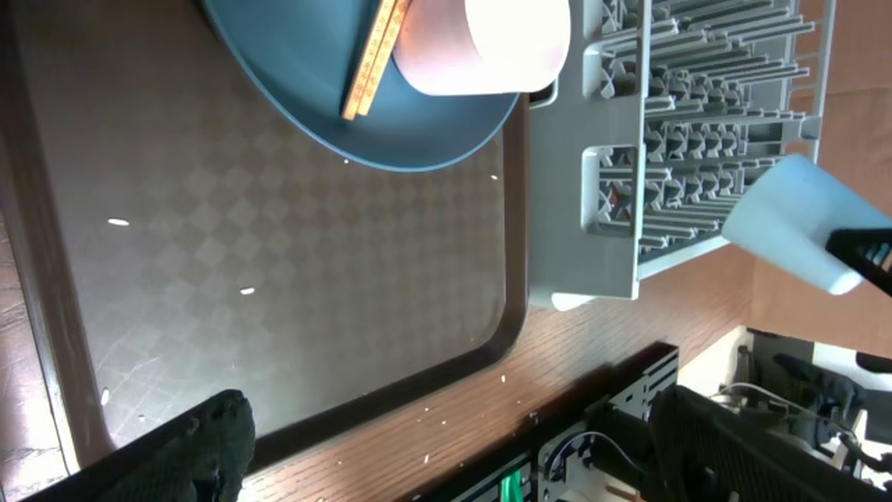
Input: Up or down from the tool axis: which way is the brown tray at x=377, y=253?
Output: Down
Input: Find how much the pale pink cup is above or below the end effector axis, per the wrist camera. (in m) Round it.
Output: 0.07 m up
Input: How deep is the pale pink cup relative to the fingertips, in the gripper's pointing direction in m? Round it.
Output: Approximately 0.16 m
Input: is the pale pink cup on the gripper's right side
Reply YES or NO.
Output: YES
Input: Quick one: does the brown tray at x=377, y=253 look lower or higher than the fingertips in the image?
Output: Higher
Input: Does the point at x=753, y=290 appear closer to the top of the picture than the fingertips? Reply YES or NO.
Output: YES
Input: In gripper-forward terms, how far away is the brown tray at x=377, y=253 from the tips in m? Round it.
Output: Approximately 0.19 m
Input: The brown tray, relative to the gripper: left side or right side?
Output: Left
